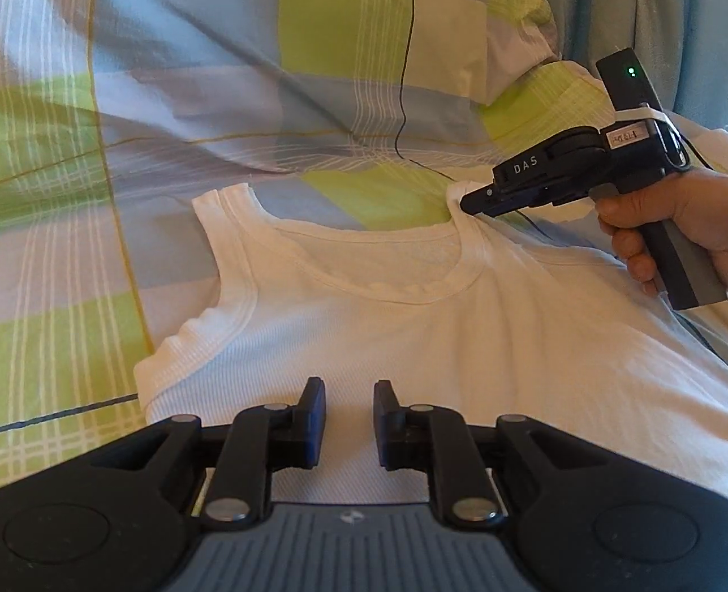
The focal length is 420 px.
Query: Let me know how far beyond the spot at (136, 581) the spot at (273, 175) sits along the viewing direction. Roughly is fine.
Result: 33 cm
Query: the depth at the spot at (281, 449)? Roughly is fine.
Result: 9 cm
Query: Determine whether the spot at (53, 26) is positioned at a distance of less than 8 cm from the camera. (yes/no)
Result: no
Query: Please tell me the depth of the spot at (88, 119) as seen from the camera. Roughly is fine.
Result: 23 cm
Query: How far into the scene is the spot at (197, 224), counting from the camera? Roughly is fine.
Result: 27 cm
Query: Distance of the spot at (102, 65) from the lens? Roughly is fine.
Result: 22 cm
